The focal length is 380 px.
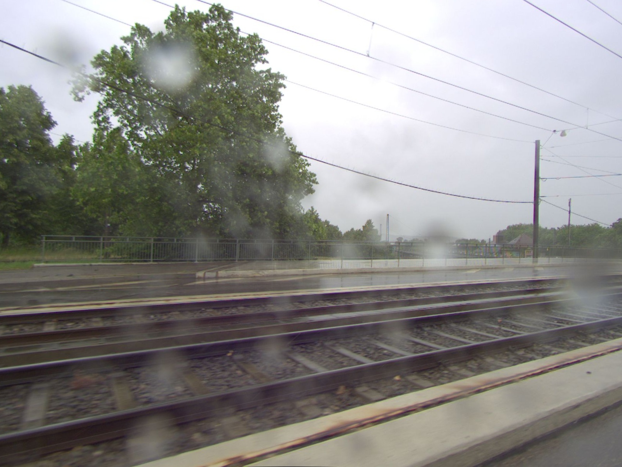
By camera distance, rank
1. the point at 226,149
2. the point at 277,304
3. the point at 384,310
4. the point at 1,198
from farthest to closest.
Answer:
1. the point at 1,198
2. the point at 226,149
3. the point at 277,304
4. the point at 384,310

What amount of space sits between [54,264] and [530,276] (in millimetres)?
19840

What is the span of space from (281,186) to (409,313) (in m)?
16.4

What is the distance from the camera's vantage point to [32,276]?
39.6ft

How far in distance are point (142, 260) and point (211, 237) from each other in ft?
21.7

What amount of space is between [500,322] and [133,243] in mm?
19158

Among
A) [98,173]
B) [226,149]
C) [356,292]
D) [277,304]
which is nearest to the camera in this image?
[277,304]

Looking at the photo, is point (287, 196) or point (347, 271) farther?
point (287, 196)

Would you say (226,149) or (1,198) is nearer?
(226,149)

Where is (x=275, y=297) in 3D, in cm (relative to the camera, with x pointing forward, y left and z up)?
(848, 80, -138)

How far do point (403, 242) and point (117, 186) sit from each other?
64.6 ft

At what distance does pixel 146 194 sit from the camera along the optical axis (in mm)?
17928

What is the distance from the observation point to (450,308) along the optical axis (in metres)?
7.97

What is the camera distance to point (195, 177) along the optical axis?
1864 centimetres

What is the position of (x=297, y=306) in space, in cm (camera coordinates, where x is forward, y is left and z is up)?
(806, 29, -147)

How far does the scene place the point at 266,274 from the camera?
1719 centimetres

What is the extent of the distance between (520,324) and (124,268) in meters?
13.4

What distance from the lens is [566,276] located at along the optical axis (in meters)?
15.6

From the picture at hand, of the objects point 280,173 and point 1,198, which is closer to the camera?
point 280,173

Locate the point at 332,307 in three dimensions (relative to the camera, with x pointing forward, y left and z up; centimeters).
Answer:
(753, -41, -139)

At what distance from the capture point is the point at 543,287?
11655 mm

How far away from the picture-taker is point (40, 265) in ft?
48.7

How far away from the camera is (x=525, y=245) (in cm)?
3732
